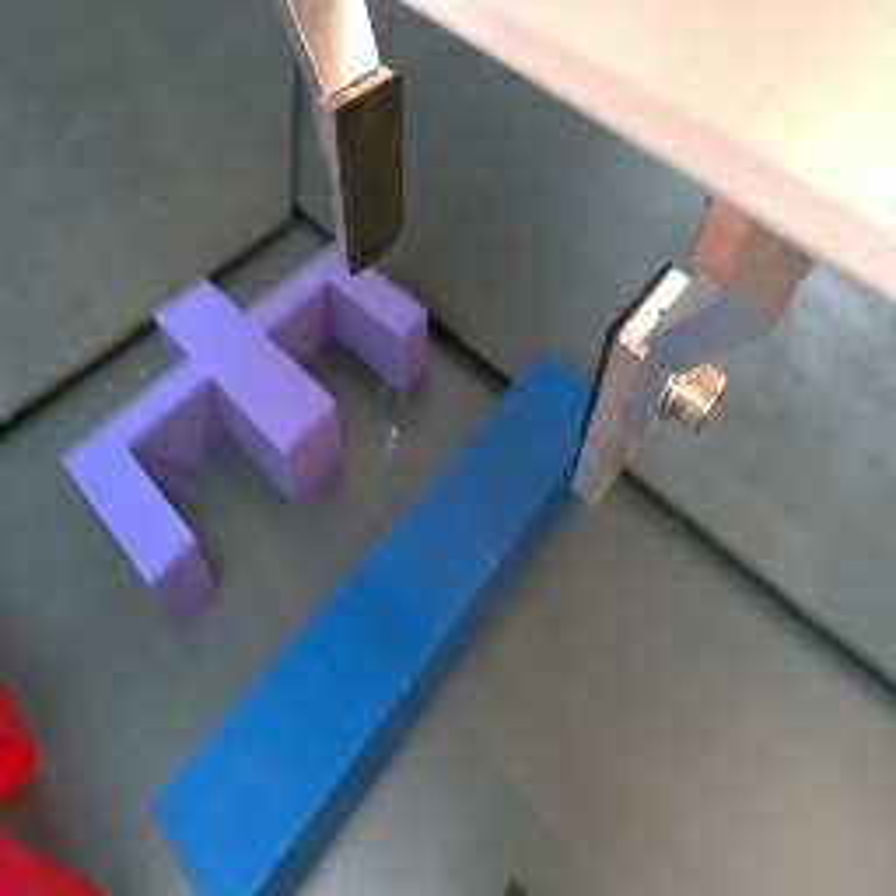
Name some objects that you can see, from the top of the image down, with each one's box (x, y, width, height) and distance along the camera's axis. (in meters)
1. purple E-shaped block: [63, 248, 364, 375]; 0.250 m
2. blue rectangular block: [154, 357, 434, 539]; 0.159 m

